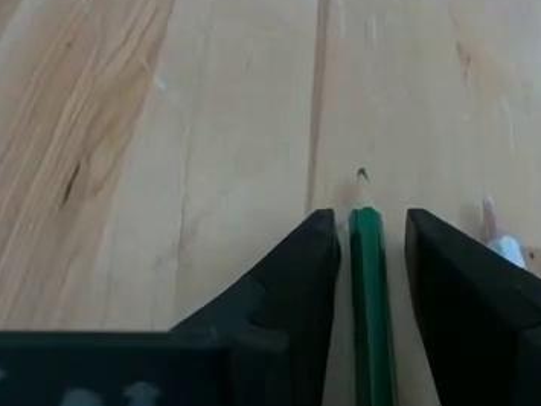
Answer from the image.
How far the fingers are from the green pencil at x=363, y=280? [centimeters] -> 3.9 cm.
